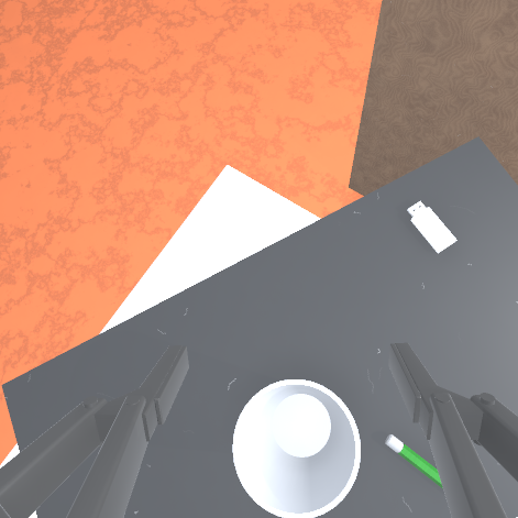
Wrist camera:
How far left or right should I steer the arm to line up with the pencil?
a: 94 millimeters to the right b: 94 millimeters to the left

a

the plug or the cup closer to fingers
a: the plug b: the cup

b

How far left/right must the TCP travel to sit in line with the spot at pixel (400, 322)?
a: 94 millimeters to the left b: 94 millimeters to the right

b

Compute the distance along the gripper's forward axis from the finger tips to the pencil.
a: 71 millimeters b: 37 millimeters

a

